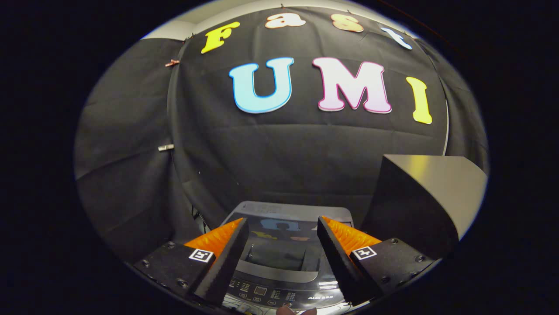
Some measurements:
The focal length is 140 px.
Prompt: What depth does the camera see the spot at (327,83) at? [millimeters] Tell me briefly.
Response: The spot at (327,83) is at a depth of 519 mm.

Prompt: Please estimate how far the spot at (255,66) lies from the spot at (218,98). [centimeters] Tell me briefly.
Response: Straight-line distance, the spot at (255,66) to the spot at (218,98): 27.3 cm.

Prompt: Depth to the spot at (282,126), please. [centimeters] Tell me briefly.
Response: In camera coordinates, the spot at (282,126) has a depth of 62.3 cm.

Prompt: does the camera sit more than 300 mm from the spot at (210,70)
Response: Yes

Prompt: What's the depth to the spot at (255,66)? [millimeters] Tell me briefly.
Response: The spot at (255,66) sits 541 mm from the camera.

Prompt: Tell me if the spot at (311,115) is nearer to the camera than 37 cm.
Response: No

